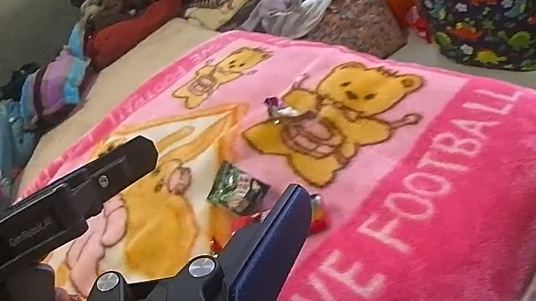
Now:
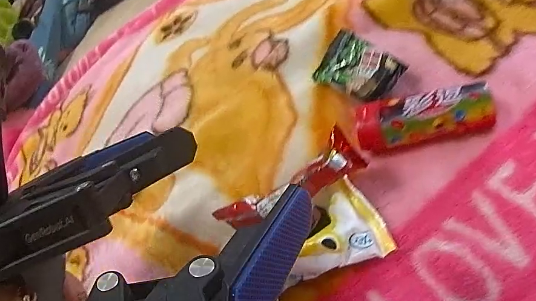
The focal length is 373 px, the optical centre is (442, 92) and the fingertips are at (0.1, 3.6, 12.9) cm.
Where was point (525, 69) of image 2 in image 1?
[357, 177]
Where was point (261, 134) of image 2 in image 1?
[175, 244]
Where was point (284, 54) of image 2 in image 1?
[188, 181]
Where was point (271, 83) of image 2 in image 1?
[180, 204]
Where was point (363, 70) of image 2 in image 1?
[239, 192]
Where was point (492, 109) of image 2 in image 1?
[322, 214]
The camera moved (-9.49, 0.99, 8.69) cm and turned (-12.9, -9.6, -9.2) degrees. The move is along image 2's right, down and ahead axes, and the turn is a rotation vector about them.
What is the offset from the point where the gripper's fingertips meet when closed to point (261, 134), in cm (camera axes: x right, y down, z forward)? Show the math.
In image 1: (175, 244)
Lens distortion: too large to triangulate
Estimated depth ≈ 25.8 cm
Right of the camera ≈ -13.8 cm
Down from the camera ≈ 3.2 cm
Offset = (right, down, depth) − fingertips = (-13.8, 3.2, 25.8) − (0.1, 3.6, 12.9) = (-13.9, -0.4, 12.9) cm
Would closing now pinch that exact spot? no
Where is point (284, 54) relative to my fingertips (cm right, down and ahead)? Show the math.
In image 1: (188, 181)
Lens distortion: too large to triangulate
Estimated depth ≈ 32.1 cm
Right of the camera ≈ -14.6 cm
Down from the camera ≈ -3.5 cm
Offset = (right, down, depth) − fingertips = (-14.6, -3.5, 32.1) − (0.1, 3.6, 12.9) = (-14.7, -7.1, 19.2) cm
Would closing now pinch that exact spot? no
